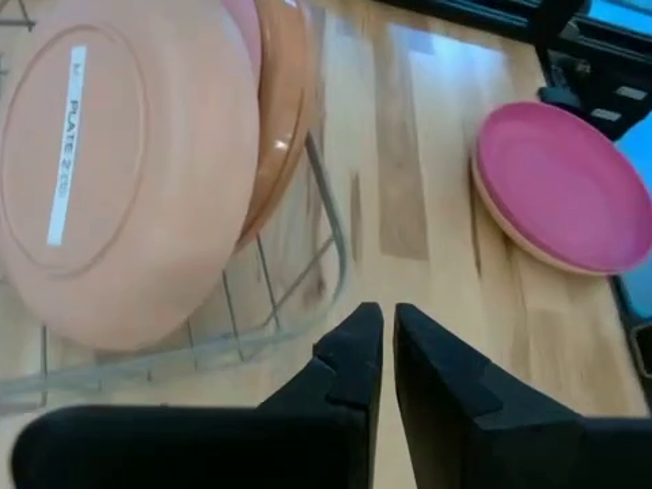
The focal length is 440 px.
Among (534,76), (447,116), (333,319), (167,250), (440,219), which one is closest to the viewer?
(167,250)

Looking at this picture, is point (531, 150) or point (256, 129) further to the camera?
point (531, 150)

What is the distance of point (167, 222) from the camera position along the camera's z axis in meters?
0.181

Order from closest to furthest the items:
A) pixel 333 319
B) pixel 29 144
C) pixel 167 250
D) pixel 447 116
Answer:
pixel 167 250, pixel 29 144, pixel 333 319, pixel 447 116

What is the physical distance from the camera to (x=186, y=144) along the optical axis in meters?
0.179

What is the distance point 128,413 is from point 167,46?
7.34 inches

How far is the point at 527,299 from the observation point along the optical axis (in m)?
0.377

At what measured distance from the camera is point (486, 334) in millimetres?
348

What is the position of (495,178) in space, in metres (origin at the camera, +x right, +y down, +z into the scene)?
(0.163, -0.063, 0.420)

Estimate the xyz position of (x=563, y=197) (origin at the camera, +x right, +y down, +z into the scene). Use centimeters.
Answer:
(23.9, -4.7, 43.8)

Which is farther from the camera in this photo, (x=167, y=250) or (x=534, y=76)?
(x=534, y=76)

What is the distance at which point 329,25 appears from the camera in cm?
50.3

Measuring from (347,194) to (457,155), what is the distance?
0.455ft

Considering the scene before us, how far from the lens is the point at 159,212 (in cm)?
18.2

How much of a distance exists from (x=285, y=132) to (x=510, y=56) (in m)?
0.485

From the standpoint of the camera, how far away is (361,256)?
1.168 feet

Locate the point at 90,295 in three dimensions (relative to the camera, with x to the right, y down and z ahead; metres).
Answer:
(-0.108, 0.023, 0.202)

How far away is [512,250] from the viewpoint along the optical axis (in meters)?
0.400

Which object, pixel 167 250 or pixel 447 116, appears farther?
pixel 447 116

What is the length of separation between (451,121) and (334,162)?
15.6cm

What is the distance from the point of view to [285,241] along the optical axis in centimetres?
34.6

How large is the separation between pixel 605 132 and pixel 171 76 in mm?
709

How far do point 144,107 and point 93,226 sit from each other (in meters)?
0.058
